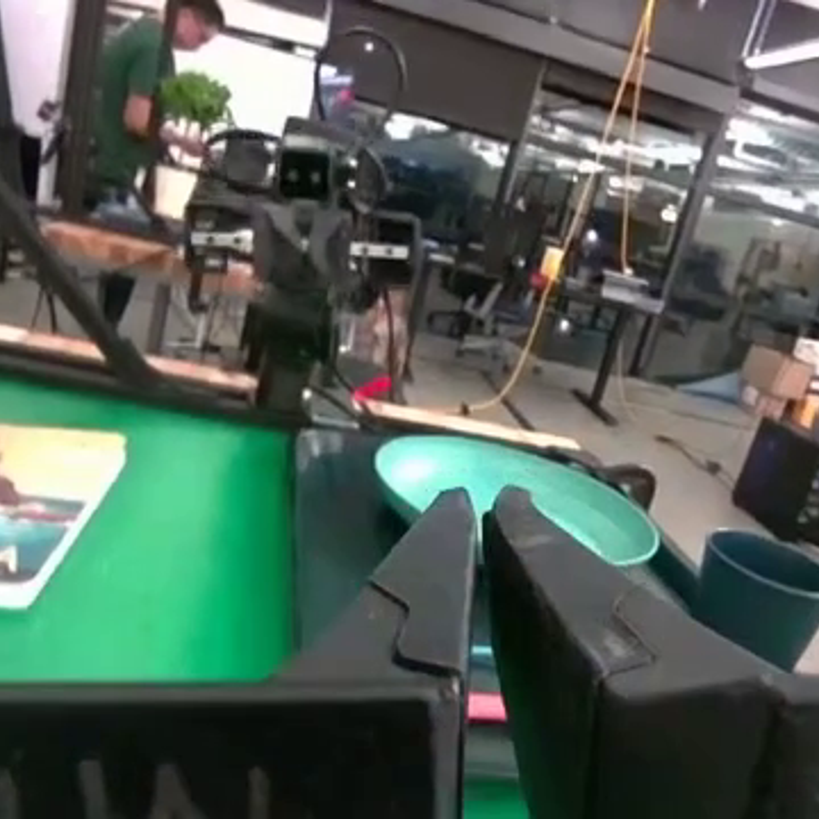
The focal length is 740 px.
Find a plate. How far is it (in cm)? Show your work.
Pixel: (431, 465)
Edge pixels: (376, 465), (654, 526)
Size in the image = √((654 − 376)² + (526 − 465)²) = 285 px
Physical size ≈ 25.4 cm
Distance from the camera = focal length × physical size / size in the image = 740 × 25.4 / 285 = 66.0 cm
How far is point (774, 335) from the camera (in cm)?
536.5
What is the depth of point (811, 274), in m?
5.259
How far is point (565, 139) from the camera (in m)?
4.698
